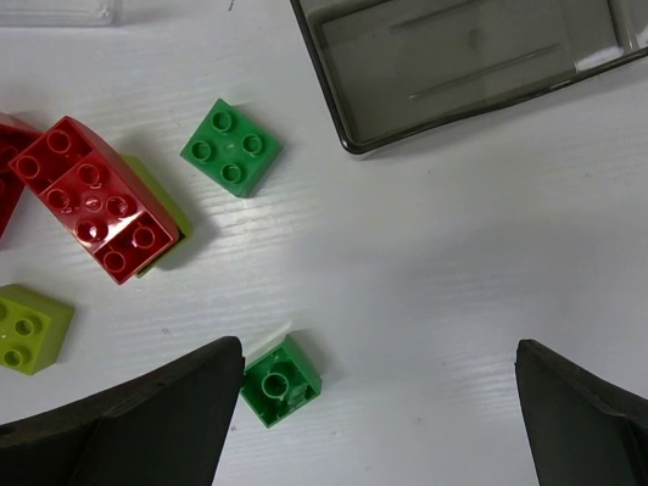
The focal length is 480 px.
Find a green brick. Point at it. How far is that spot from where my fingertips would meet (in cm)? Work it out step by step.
Where the fingertips would meet: at (376, 350), depth: about 14.9 cm
Green brick: at (229, 149), depth: about 21.3 cm
Ahead = object depth - fingertip depth = 21.3 - 14.9 = 6.4 cm
Right of the fingertips: about -6.8 cm
Down from the fingertips: about -8.2 cm
Total distance = sqrt(ahead^2 + right^2 + down^2) = sqrt(6.4^2 + (-6.8)^2 + (-8.2)^2) = 12.4 cm
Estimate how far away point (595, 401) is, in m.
0.093
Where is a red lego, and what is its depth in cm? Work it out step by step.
Position in the image: (85, 183)
Edge pixels: (41, 136), (155, 259)
Span in the image = sqrt((155 - 41)^2 + (259 - 136)^2) = 168 px
Physical span: about 6.5 cm
Distance from the camera = focal length * physical span / span in the image = 480 * 6.5 / 168 = 18.6 cm
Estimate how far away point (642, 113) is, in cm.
24.5
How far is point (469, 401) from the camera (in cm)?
26.4
